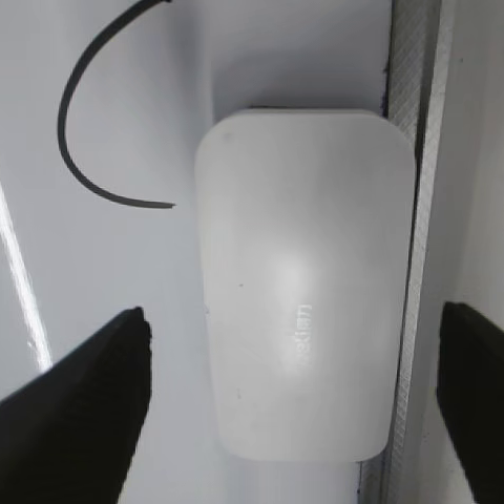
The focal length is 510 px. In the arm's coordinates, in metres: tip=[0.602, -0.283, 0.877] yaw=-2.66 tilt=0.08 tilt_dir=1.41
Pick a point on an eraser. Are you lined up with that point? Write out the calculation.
Eraser: pixel (300, 284)
Spot straight below the gripper: (295, 269)
Offset right in the image: about 0.001 m
Offset up in the image: about -0.005 m
Image right, in the arm's axes = (cos(yaw), sin(yaw)) = (cos(-2.66), sin(-2.66)) = (-0.886, -0.463)
Image up, in the arm's axes = (-sin(yaw), cos(yaw)) = (0.463, -0.886)
Move = offset right * image right + offset up * image up = 0.001 * (-0.886, -0.463) + (-0.005) * (0.463, -0.886) = (-0.003, 0.004) m
Goal = tip + move = (0.602, -0.283) + (-0.003, 0.004) = (0.599, -0.279) m
Distance to move = sqrt((-0.003)^2 + 0.004^2) = 0.005 m
Lined up (within 0.02 m)? 0.005 < 0.02, so yes
